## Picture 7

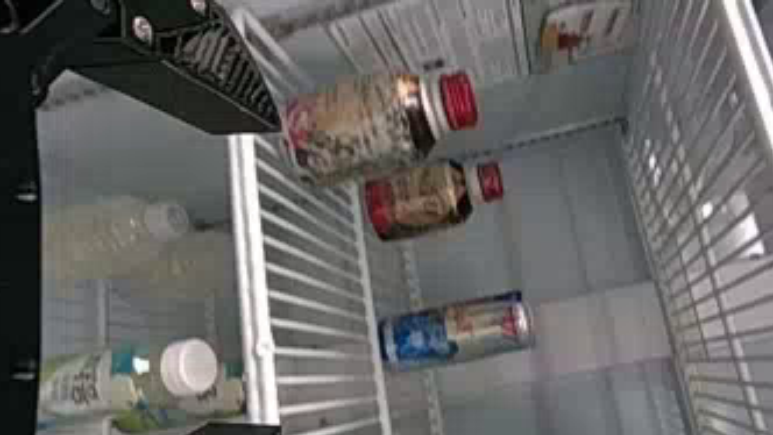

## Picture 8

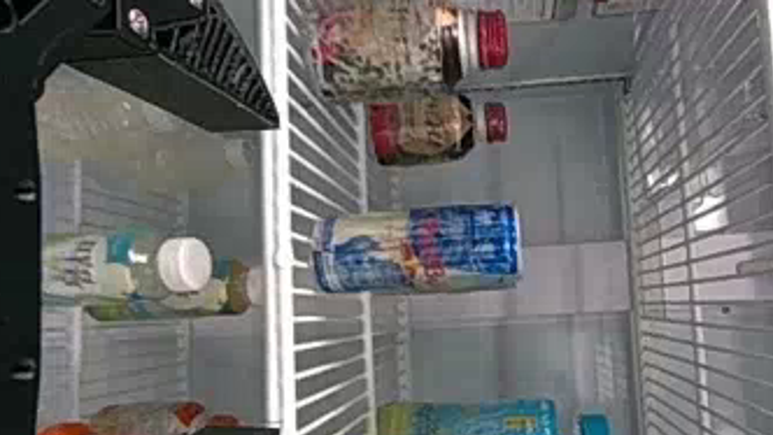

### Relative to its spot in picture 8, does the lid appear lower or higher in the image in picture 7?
Lower

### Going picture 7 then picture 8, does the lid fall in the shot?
No

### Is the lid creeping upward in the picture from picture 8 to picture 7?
No

